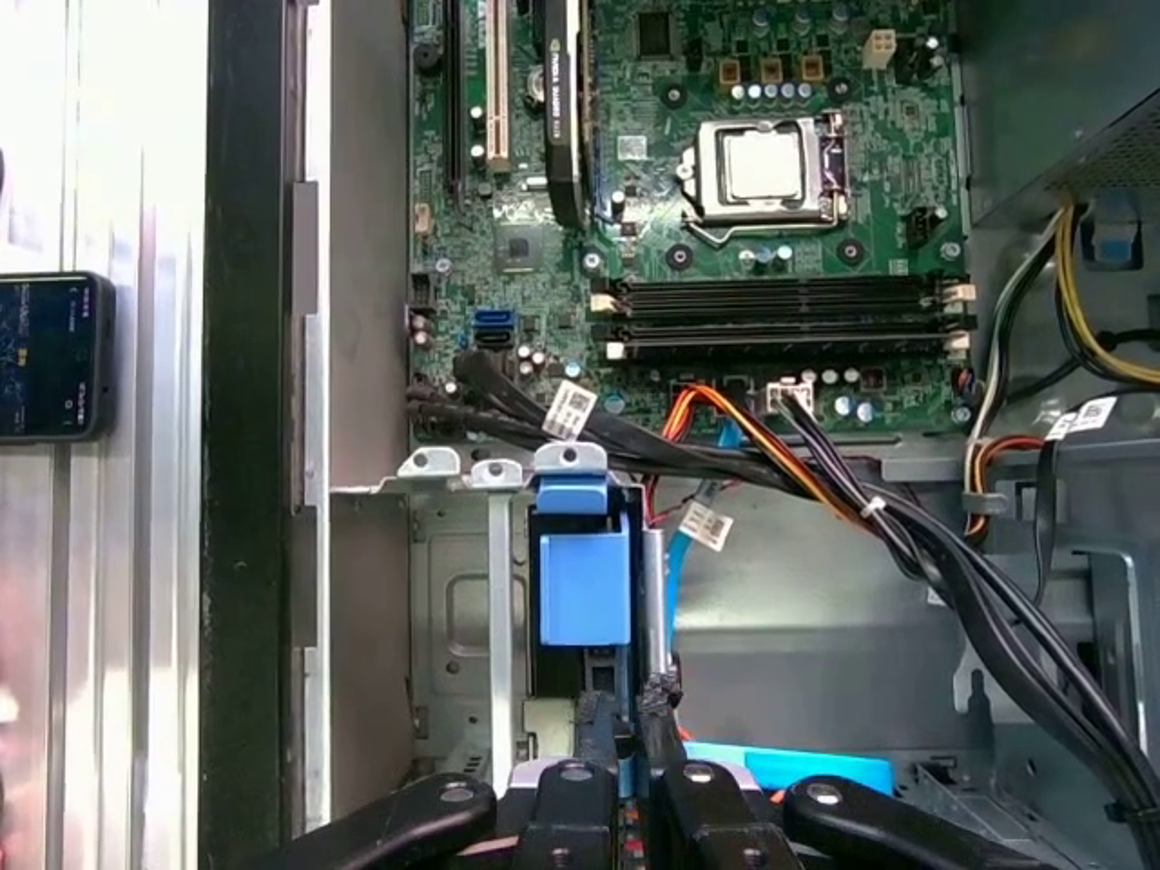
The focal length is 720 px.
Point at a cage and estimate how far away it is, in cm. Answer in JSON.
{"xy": [463, 617], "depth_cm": 32.7}
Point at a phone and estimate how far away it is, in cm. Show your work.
Position in the image: (51, 354)
Edges: (57, 441), (58, 272)
Apparent span = sqrt((58 - 57)^2 + (441 - 272)^2) = 169 px
True span ≈ 8.0 cm
Distance = focal length * true span / apparent span = 720 * 8.0 / 169 = 34.1 cm
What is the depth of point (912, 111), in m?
0.318
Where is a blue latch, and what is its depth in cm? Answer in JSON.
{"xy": [584, 577], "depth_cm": 17.1}
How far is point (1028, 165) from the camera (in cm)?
28.1
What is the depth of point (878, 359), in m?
0.312
